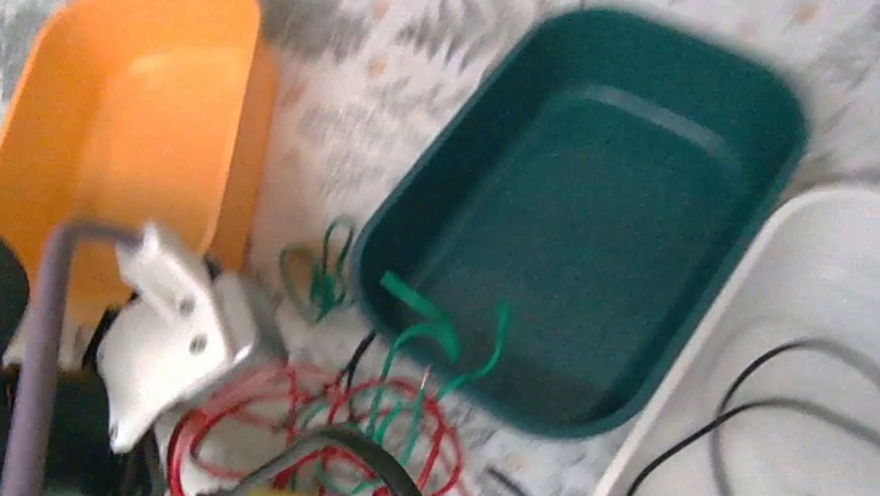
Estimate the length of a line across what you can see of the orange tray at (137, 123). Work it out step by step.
Real span: about 16.9 cm
Opposite edges: (2, 132), (270, 122)
Apparent span = sqrt((270 - 2)^2 + (132 - 122)^2) = 268 px
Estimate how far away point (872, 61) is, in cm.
39.5
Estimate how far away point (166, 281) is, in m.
0.23
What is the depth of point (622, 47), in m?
0.38
